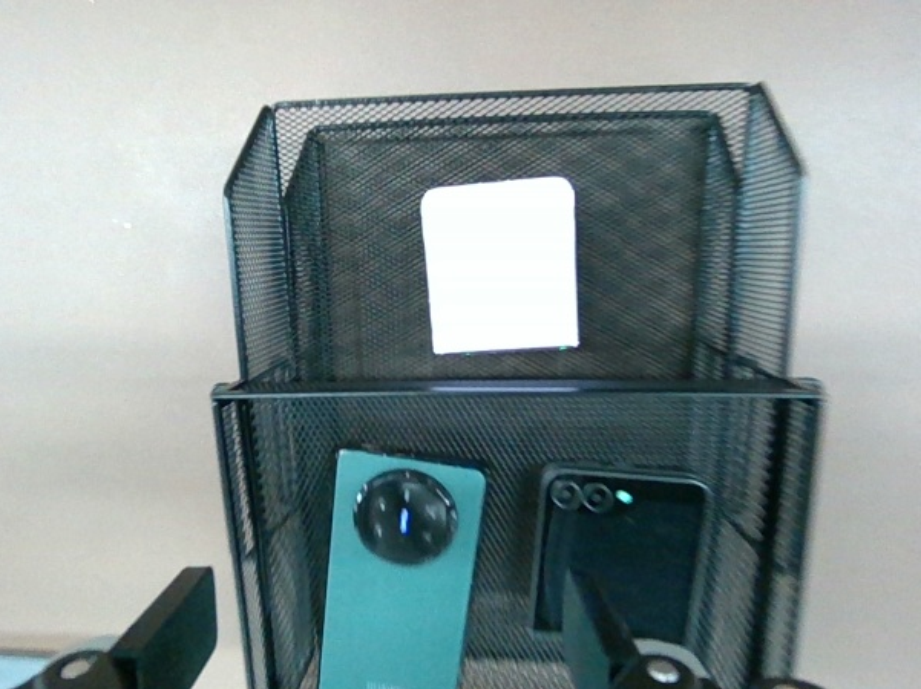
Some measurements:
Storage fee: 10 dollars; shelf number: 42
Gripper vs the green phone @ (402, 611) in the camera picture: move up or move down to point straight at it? Down
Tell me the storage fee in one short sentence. The storage fee is 10 dollars.
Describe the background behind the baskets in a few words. A plain, pale surface
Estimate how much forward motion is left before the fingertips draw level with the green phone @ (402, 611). 4.4 inches
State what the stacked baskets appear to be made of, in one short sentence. They seem to be made of black metal wire mesh.
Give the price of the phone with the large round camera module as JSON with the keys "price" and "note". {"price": null, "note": "The price can't be told from the photo."}
